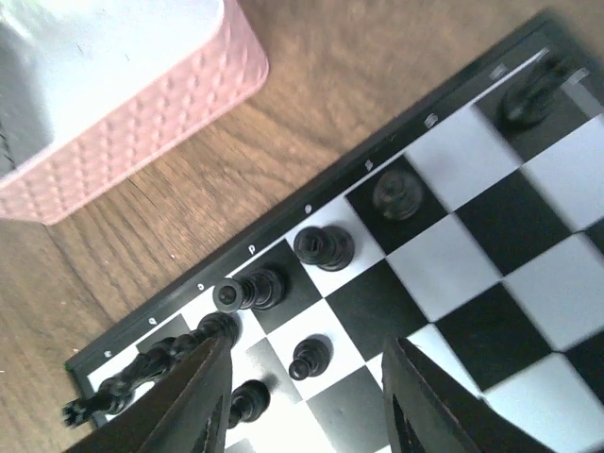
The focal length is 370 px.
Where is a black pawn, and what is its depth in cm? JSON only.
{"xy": [311, 354], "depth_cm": 15.2}
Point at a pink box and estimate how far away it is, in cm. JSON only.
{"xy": [66, 169], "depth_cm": 18.1}
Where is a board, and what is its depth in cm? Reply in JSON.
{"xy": [489, 278], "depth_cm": 14.2}
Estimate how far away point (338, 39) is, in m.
0.185
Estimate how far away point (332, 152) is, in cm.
18.0
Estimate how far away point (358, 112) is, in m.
0.179
